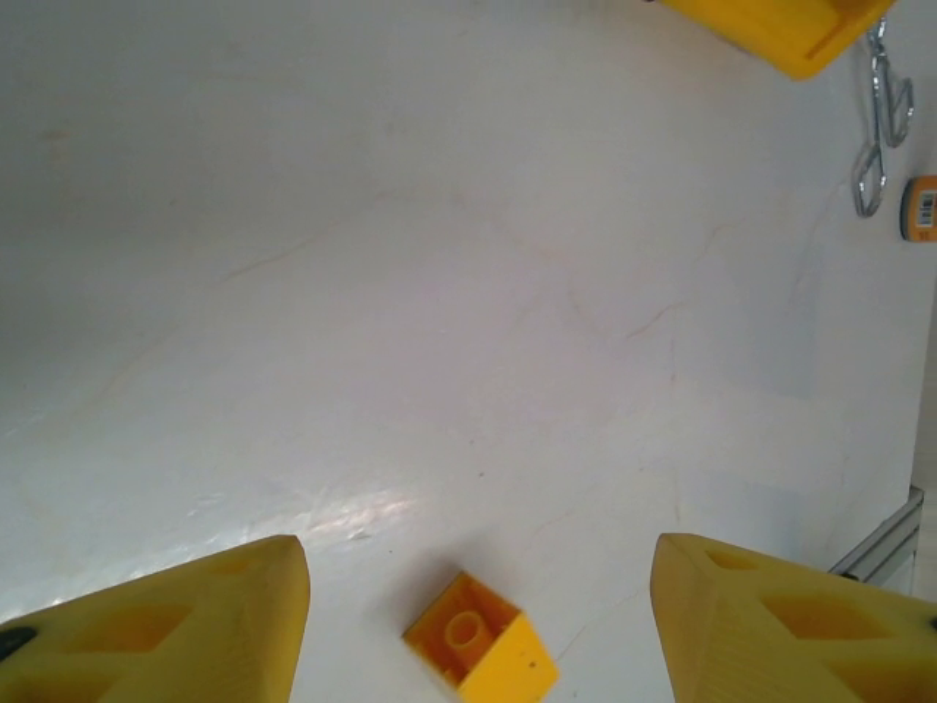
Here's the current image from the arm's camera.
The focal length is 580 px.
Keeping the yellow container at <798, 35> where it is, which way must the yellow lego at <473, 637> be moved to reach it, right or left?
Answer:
right
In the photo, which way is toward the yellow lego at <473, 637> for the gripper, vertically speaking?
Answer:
down
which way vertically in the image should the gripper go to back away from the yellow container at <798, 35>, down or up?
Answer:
down
